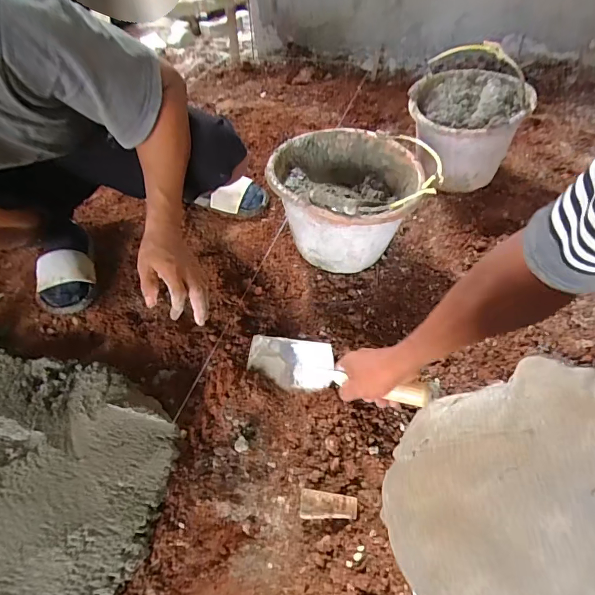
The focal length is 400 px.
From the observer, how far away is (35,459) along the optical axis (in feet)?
1.897

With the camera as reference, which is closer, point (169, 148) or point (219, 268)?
point (169, 148)

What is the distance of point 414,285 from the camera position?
2.566 ft

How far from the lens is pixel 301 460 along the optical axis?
586 millimetres

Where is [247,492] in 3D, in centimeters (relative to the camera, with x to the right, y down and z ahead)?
(-6.8, 26.8, 55.6)

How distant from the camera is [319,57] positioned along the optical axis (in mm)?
1513

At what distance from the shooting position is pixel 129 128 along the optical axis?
53.9 centimetres

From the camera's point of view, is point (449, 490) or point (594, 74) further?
point (594, 74)

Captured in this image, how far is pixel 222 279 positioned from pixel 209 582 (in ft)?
1.679

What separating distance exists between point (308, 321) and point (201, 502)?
34.2cm

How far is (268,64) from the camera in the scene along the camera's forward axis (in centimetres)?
153.1

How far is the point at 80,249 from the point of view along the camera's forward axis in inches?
32.82

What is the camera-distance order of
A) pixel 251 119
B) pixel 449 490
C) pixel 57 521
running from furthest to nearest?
pixel 251 119, pixel 57 521, pixel 449 490

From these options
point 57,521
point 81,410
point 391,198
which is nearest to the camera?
point 57,521

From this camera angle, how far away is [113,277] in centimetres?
84.1

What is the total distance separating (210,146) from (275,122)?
0.679 metres

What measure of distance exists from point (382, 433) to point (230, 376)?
0.844 feet

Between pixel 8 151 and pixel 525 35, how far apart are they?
4.993ft

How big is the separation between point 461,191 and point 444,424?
82.3 centimetres

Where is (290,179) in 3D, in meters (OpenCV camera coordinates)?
(-0.013, -0.222, 0.763)

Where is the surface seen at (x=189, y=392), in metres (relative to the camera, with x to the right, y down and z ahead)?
(-0.181, 0.159, 0.677)

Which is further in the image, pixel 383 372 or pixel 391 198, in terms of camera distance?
pixel 391 198

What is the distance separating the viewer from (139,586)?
1.615 feet
